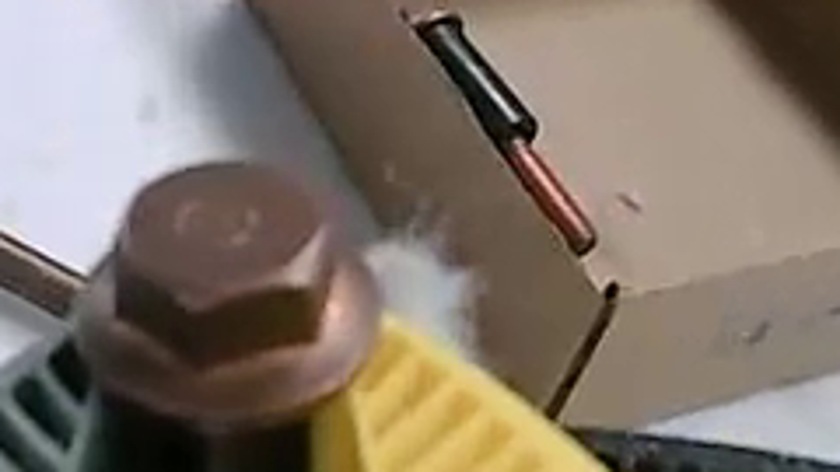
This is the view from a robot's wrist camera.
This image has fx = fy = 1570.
**I'm curious how wide the copper hex-head bolt near (232, 312) is. [cm] Number only.**
2.0

**Can you tell how far the copper hex-head bolt near (232, 312) is from the camera in cm? Number only.**
11.1

